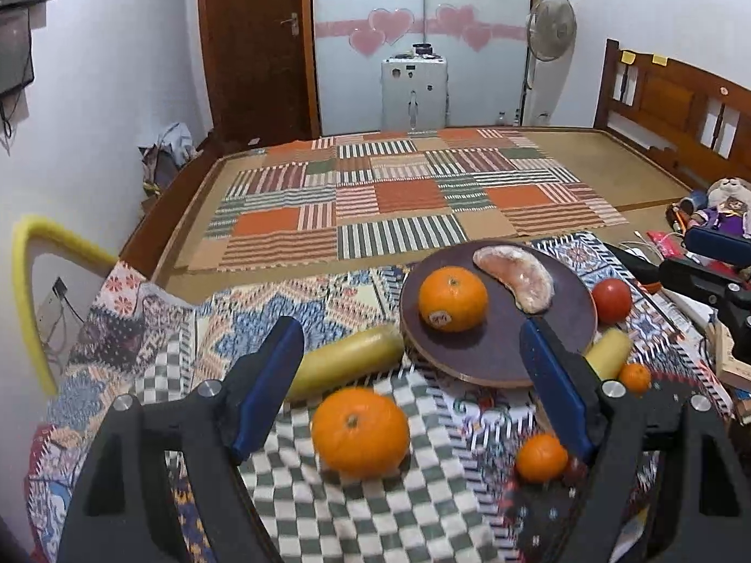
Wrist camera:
After flipping this image so top swaps with bottom, is the pale pink peeled citrus segment on the right or left?
Answer:
right
With y pointing up, when moving the mouse from the pale pink peeled citrus segment to the large loose orange at <361, 431>, is the vertical offset positive or negative?
Answer:
negative
Which side edge of the image does the long yellow banana-like fruit at <347, 361> fail to be nearer to than the red tomato-like fruit at <613, 299>, right or left?
Answer:
right
If the image were flipped top-to-bottom, would the pale pink peeled citrus segment lie to the right or left of the long yellow banana-like fruit at <347, 361>?
Answer:
right
Panning a tight window horizontally from the red tomato-like fruit at <613, 299> toward the large loose orange at <361, 431>: is that a pan to the right or left?
Answer:
left
